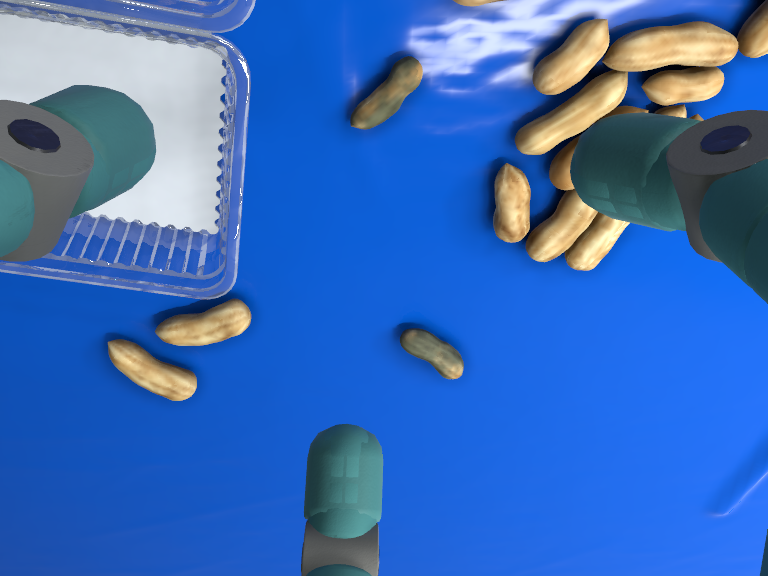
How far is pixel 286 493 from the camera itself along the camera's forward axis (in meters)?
0.483

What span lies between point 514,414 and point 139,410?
0.775 feet

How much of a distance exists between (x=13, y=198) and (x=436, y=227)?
0.889ft

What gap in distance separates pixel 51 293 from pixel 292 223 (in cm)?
14.3

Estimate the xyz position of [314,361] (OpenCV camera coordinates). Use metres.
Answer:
(-0.041, 0.044, 0.414)

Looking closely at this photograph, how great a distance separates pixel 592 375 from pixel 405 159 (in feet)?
0.602

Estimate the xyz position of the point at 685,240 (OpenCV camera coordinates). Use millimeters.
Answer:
(160, -25, 369)

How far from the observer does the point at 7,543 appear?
0.514 metres

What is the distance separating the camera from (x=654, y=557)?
530mm

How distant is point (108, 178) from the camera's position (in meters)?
0.130

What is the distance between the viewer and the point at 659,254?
1.226 ft

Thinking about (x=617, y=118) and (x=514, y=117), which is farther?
(x=514, y=117)

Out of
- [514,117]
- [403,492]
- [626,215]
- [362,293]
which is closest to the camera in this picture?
[626,215]

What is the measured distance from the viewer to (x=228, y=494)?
0.484m

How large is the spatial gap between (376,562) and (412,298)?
220mm

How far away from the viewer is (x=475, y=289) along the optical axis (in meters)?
0.386

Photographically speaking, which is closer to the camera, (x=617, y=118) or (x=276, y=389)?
(x=617, y=118)

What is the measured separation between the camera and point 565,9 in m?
0.301

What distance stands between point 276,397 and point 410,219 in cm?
14.8

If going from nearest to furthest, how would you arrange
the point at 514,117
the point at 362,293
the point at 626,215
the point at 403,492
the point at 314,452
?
1. the point at 626,215
2. the point at 314,452
3. the point at 514,117
4. the point at 362,293
5. the point at 403,492

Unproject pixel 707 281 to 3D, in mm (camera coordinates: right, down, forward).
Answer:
(178, -4, 384)

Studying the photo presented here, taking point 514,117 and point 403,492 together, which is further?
point 403,492

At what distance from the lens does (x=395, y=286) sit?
385mm
